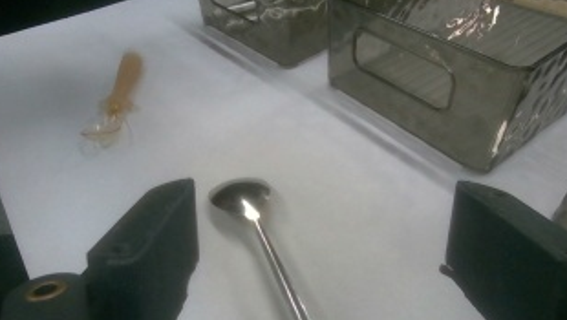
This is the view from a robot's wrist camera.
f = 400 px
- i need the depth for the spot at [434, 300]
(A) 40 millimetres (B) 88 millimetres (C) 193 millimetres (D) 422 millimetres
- C
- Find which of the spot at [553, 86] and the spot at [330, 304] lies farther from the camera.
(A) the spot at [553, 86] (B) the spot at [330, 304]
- A
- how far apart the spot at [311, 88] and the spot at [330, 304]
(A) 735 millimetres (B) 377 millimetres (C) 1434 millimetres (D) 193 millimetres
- D
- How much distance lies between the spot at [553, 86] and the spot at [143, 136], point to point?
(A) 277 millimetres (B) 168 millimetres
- A
